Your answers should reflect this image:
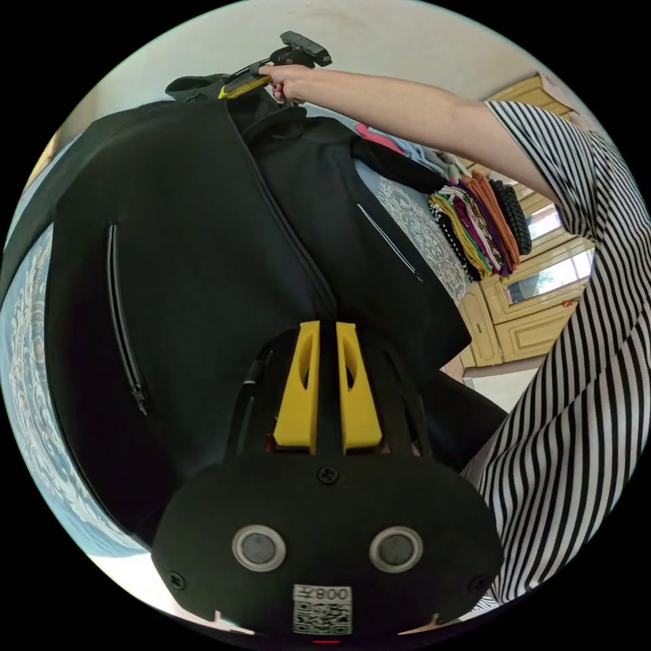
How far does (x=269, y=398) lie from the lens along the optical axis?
0.247 feet

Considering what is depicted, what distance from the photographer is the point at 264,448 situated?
58 millimetres

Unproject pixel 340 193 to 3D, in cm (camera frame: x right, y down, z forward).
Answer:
(1.8, -20.9, 24.0)

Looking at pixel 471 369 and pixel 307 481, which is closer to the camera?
pixel 307 481

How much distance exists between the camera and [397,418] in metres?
0.068

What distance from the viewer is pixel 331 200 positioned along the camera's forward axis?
23.0cm

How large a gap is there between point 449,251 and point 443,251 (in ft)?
0.208

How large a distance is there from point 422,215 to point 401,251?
0.980 ft

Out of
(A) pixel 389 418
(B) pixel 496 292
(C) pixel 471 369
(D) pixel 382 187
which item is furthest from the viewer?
(C) pixel 471 369

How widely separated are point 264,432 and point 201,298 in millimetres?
123

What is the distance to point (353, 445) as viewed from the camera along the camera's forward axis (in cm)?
6.2

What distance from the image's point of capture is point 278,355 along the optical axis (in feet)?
0.316

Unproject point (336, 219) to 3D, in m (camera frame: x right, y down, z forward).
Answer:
(0.011, -0.150, 0.224)

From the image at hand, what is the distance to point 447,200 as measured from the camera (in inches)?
17.12

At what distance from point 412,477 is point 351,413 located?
0.109 ft

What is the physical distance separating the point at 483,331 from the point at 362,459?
1.494 metres

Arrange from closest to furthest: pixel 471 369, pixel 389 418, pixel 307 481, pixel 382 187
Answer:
pixel 307 481 < pixel 389 418 < pixel 382 187 < pixel 471 369

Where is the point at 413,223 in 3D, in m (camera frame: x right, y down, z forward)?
(0.198, -0.254, 0.372)

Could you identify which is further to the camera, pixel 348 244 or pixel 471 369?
pixel 471 369

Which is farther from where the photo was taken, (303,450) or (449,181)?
(449,181)

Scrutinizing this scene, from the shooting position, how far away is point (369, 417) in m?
0.069

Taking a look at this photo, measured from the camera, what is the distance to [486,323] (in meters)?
1.041

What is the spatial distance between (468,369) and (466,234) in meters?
1.257
